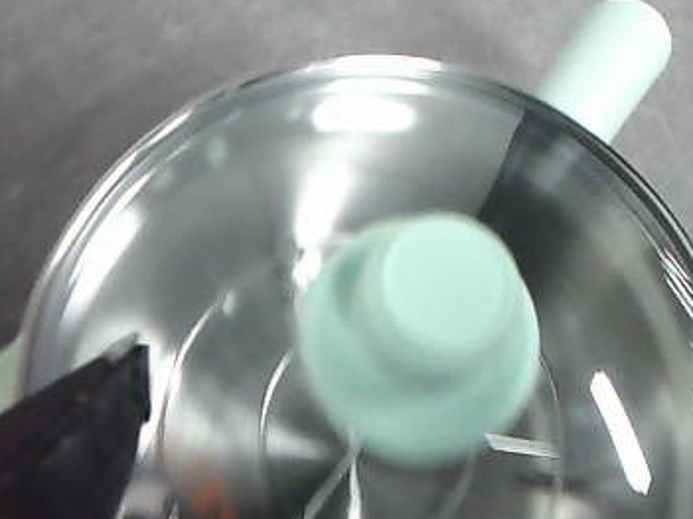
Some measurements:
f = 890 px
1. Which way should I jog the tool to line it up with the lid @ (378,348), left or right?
left
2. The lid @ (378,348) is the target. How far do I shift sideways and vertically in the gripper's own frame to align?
0.6 in to the left and 0.9 in down
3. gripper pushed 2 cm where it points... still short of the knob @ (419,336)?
yes
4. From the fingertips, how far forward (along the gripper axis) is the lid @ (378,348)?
1.5 in
